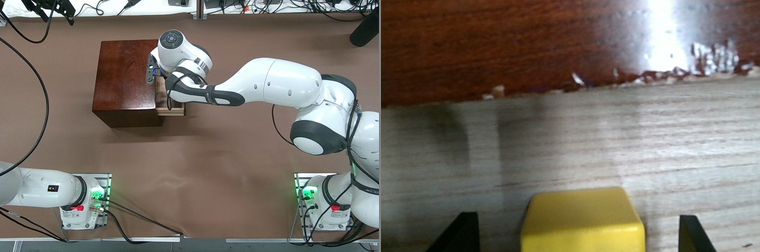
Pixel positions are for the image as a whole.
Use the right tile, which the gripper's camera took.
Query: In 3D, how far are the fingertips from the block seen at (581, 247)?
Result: 3.1 cm in a straight line.
